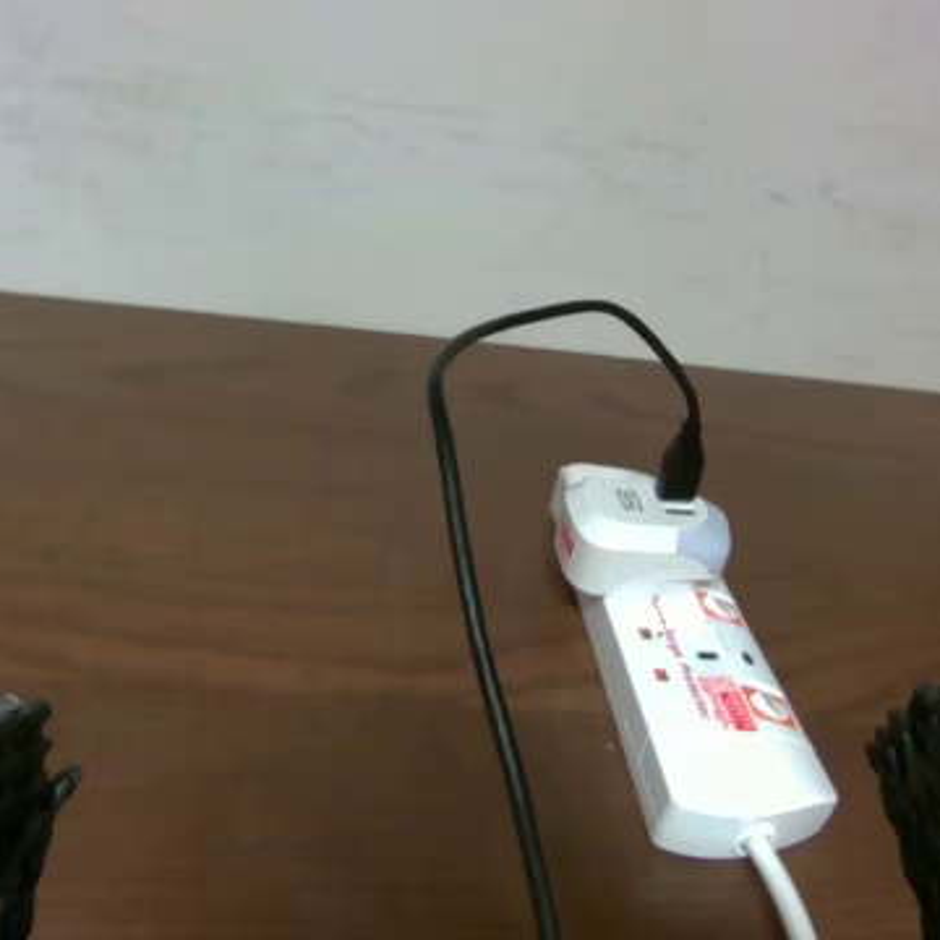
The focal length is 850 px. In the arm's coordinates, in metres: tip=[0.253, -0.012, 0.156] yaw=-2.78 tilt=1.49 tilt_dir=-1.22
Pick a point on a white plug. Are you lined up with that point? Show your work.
White plug: at (635, 523)
Where the gripper would land, going straight down: below the image
Error right in the image ≈ 0.088 m
Error up in the image ≈ 0.223 m
Image right, in the arm's axes = (cos(yaw), sin(yaw)) = (cos(-2.78), sin(-2.78)) = (-0.935, -0.354)
Image up, in the arm's axes = (-sin(yaw), cos(yaw)) = (0.354, -0.935)
Move = error right × image right + error up × image up = 0.088 × (-0.935, -0.354) + 0.223 × (0.354, -0.935) = (-0.003, -0.240) m
New position = tip + move = (0.253, -0.012) + (-0.003, -0.240) = (0.250, -0.252) m
Distance to move = √((-0.003)² + (-0.240)²) = 0.240 m
Lined up (within 0.02 m)? 0.240 ≥ 0.02, so no
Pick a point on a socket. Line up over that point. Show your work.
Socket: at (706, 695)
Where the gripper would land, going straight down: below the image
Error right in the image ≈ 0.108 m
Error up in the image ≈ 0.158 m
Image right, in the arm's axes = (cos(yaw), sin(yaw)) = (cos(-2.78), sin(-2.78)) = (-0.935, -0.354)
Image up, in the arm's axes = (-sin(yaw), cos(yaw)) = (0.354, -0.935)
Move = error right × image right + error up × image up = 0.108 × (-0.935, -0.354) + 0.158 × (0.354, -0.935) = (-0.045, -0.186) m
New position = tip + move = (0.253, -0.012) + (-0.045, -0.186) = (0.208, -0.198) m
Distance to move = √((-0.045)² + (-0.186)²) = 0.191 m
Lined up to begin with (within 0.02 m)? 0.191 ≥ 0.02, so no
